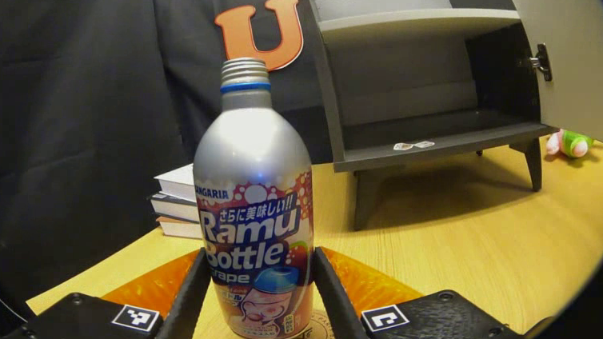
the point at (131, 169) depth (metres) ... 0.711
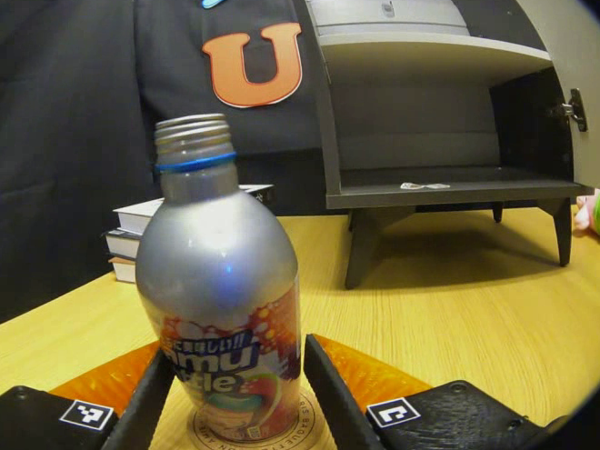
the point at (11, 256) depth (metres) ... 0.466
